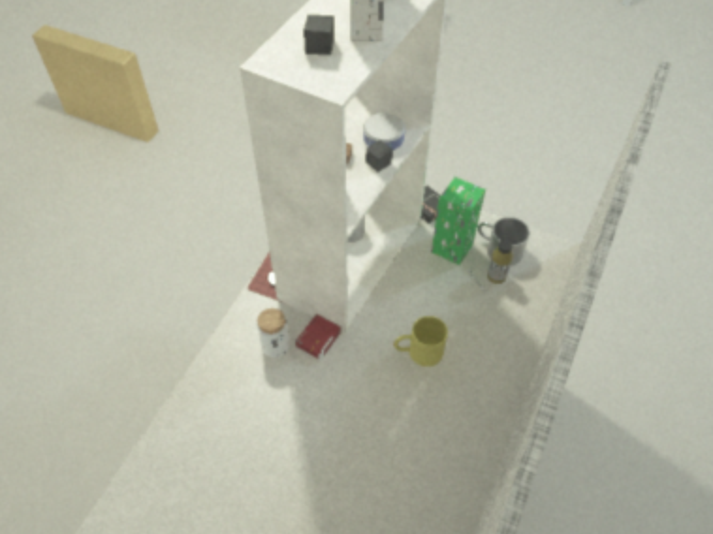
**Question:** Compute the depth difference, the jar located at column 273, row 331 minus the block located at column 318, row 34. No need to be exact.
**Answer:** 0.3 meters

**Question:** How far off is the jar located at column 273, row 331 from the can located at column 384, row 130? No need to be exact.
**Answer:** 0.5 meters

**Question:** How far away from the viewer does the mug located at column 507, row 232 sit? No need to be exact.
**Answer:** 1.7 meters

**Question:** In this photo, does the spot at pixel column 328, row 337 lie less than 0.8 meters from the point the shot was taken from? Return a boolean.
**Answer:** False

